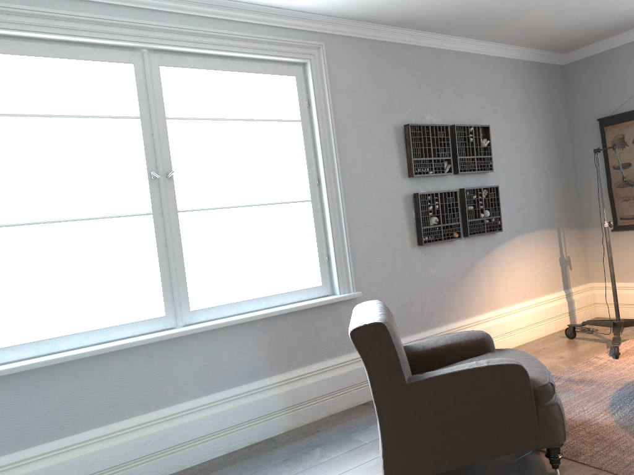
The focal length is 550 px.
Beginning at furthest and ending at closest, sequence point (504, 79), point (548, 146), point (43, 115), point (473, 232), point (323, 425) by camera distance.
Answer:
point (548, 146) → point (504, 79) → point (473, 232) → point (323, 425) → point (43, 115)

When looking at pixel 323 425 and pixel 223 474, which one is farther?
pixel 323 425

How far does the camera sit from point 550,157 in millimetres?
5489

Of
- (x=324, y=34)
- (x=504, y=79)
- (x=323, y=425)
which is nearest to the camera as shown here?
(x=323, y=425)

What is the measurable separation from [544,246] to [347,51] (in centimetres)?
278

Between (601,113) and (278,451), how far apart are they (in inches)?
179

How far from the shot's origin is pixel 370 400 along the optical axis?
389cm

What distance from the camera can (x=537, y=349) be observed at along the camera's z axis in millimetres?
4691

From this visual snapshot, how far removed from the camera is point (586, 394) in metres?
3.39

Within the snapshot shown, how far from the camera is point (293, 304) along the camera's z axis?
11.9 feet

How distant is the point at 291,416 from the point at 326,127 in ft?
6.47

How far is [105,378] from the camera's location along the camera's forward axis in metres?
2.92

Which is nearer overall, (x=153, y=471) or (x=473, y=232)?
(x=153, y=471)

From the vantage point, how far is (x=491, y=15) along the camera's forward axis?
428 centimetres

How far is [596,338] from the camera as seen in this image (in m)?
4.84

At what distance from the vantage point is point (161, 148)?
3232 mm

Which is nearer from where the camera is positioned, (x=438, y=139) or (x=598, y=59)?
(x=438, y=139)

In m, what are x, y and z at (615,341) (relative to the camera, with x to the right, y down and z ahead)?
(2.25, 0.81, 4.13)

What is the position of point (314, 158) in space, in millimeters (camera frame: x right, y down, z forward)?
(-15, -539, 3891)

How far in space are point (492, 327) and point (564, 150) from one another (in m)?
2.17

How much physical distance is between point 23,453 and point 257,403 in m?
1.28

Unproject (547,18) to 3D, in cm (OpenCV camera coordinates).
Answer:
(189, -177, 450)

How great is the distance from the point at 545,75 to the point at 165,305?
4.46 metres
